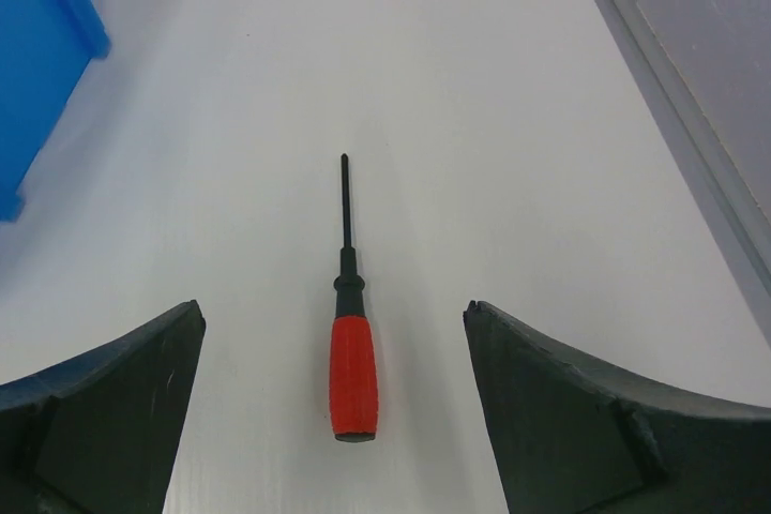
If the screwdriver near 353,369 and the raised rail near 711,182 traded places, would the screwdriver near 353,369 end up to the right or left of the raised rail near 711,182?
Answer:
Right.
Which way should I slide the picture under the crop box to centre the raised rail near 711,182, left or right?
Answer:
Left.
If a banner gradually covered the image from the top down, which of the raised rail near 711,182 or the screwdriver near 353,369 would be hidden first?
Answer:
The raised rail.
